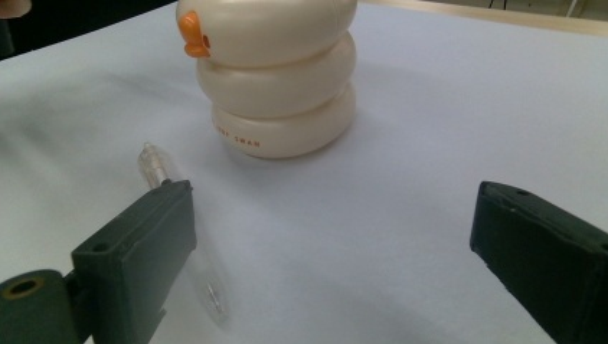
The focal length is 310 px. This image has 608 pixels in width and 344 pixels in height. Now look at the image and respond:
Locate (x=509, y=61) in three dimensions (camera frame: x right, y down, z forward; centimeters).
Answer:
(17.7, -9.6, 26.9)

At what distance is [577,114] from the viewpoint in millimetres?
209

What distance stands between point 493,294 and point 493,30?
28.9 centimetres

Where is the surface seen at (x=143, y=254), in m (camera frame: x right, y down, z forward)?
(-0.034, 0.017, 0.066)

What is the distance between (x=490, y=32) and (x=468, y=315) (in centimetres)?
29.6

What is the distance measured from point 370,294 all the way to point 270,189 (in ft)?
0.279

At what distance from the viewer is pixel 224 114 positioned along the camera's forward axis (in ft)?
0.639

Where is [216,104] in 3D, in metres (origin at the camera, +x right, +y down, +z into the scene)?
(-0.052, -0.041, 0.188)

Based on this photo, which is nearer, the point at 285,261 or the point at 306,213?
the point at 285,261

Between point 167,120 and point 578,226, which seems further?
point 167,120

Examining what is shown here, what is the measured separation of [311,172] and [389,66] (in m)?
0.147

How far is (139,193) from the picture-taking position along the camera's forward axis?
0.201 meters

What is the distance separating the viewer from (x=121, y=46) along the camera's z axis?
401mm

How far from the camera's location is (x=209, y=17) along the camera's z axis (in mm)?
147

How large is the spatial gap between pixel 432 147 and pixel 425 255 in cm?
8.0

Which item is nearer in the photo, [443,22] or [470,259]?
[470,259]

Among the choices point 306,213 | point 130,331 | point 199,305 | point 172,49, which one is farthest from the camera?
point 172,49

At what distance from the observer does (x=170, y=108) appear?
274 millimetres

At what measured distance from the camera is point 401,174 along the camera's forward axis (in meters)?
0.188

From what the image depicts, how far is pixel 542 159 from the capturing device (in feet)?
0.604

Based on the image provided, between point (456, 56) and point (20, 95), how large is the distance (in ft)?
1.437

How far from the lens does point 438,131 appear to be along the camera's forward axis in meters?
0.212

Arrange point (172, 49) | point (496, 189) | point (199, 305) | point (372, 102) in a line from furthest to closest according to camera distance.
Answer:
point (172, 49)
point (372, 102)
point (199, 305)
point (496, 189)
